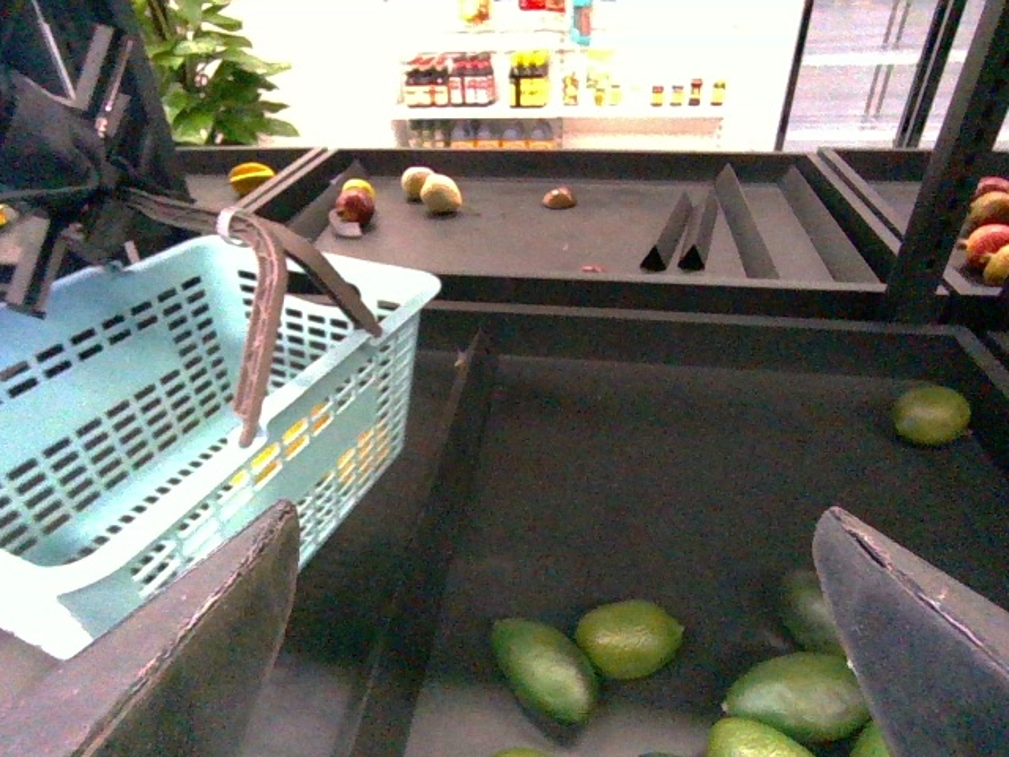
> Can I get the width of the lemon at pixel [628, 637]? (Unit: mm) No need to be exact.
Something like 68 mm.
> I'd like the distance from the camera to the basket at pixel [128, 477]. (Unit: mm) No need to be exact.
573 mm from the camera.
